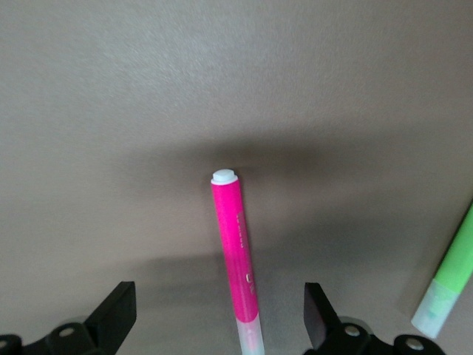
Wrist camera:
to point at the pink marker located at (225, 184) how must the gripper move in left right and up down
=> Right: 0.4 cm and up: 6.1 cm
